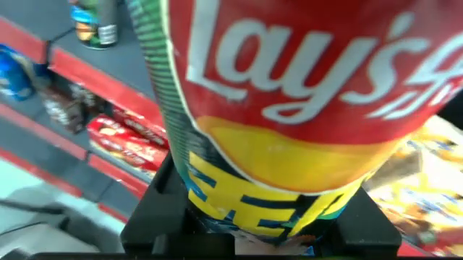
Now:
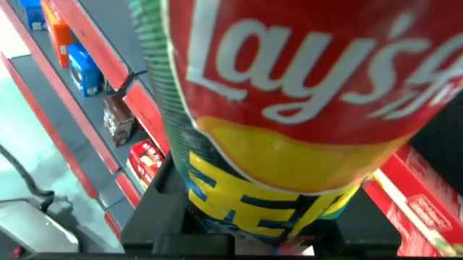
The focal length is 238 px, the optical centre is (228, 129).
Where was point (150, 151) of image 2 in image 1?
[108, 122]
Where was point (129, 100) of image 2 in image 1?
[54, 66]
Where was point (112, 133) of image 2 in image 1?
[64, 122]
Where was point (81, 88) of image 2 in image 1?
[13, 93]
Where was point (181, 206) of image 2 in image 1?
on the gripper
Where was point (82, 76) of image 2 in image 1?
[8, 80]
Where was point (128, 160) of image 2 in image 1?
[91, 140]
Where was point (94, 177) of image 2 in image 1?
[72, 178]
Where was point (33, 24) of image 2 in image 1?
out of view
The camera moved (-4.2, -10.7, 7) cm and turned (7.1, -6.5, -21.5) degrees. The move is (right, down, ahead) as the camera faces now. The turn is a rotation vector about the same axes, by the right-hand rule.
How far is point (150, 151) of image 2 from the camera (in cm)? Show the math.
In image 1: (108, 122)
Lens distortion: small
Without the rotation = (108, 122) rotated by (-7.1, 6.5, 21.5) degrees = (145, 114)
Shift in y = 114 - 151 = -37 px
Pixels from centre = 114 - 129 = -15 px
Depth = (focal length * move down - pixels from centre * move ahead) / shift = (238 * (-10.7) - (-15) * 7) / (-37) = (-2546.6 - (-105)) / (-37) = -2441.6 / (-37) = 66.0 cm
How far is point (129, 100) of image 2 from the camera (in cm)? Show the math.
In image 1: (54, 66)
Lens distortion: small
Without the rotation = (54, 66) rotated by (-7.1, 6.5, 21.5) degrees = (123, 51)
Shift in y = 51 - 100 = -49 px
Pixels from centre = 51 - 129 = -78 px
Depth = (focal length * move down - pixels from centre * move ahead) / shift = (238 * (-10.7) - (-78) * 7) / (-49) = (-2546.6 - (-546)) / (-49) = -2000.6 / (-49) = 40.8 cm
